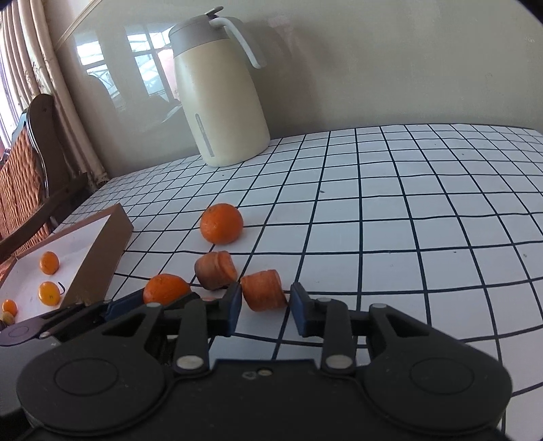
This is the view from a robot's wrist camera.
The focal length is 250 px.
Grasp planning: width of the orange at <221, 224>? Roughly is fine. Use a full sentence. The physical width of the orange at <221, 224> comes out to 4 cm.
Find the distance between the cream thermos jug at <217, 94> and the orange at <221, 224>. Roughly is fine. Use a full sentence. A straight line from the cream thermos jug at <217, 94> to the orange at <221, 224> would be 24 cm long.
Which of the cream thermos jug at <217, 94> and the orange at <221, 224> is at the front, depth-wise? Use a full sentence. Between the orange at <221, 224> and the cream thermos jug at <217, 94>, the nearer to the camera turns out to be the orange.
